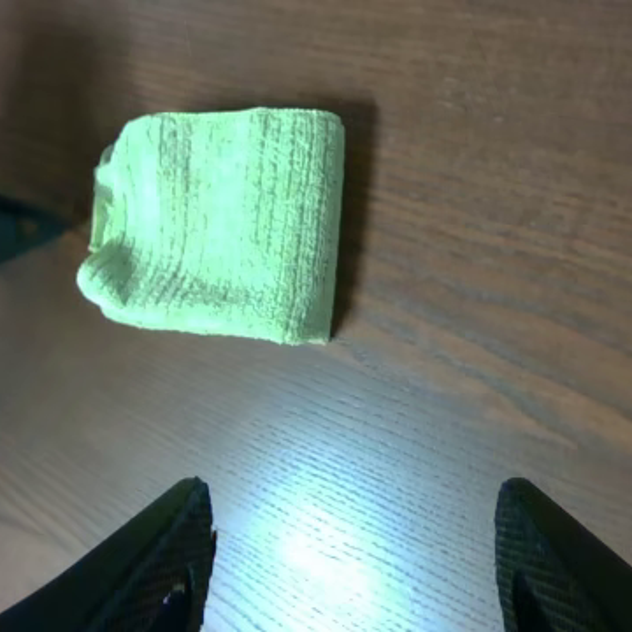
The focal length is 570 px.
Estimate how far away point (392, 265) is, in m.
0.292
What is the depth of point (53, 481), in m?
0.372
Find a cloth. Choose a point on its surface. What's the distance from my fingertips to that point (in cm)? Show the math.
Where the fingertips would meet: at (346, 522), depth ~ 9.5 cm
Cloth: at (209, 262), depth ~ 29.6 cm
Forward = object depth - fingertip depth = 29.6 - 9.5 = 20.1 cm
Right of the fingertips ~ -7.1 cm
Down from the fingertips ~ -6.1 cm
Distance = sqrt(forward**2 + right**2 + down**2) = sqrt(20.1**2 + (-7.1)**2 + (-6.1)**2) = 22.2 cm
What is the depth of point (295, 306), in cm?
27.0
